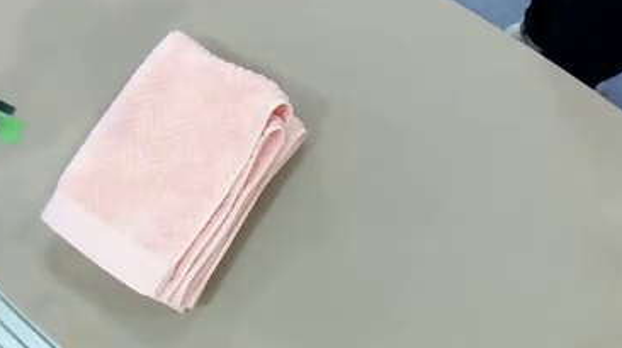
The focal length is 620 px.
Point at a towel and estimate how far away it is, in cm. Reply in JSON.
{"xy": [155, 197], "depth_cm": 61.8}
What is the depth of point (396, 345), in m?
0.650
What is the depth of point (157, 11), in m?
0.700
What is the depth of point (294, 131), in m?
0.652
